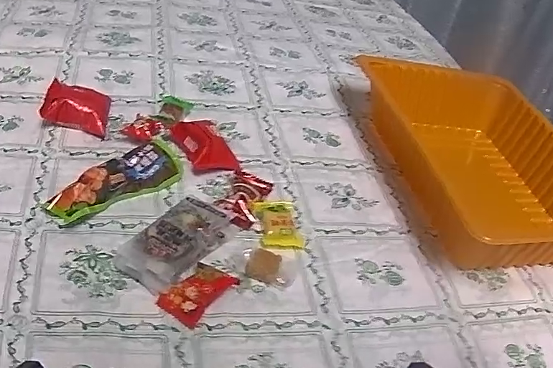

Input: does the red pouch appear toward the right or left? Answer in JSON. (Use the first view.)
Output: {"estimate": "left"}
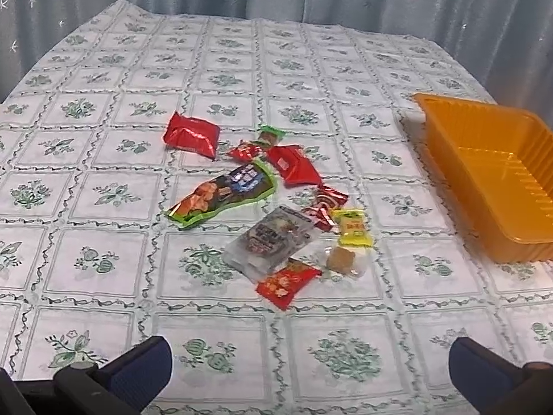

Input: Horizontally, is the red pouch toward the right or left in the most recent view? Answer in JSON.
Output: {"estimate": "left"}
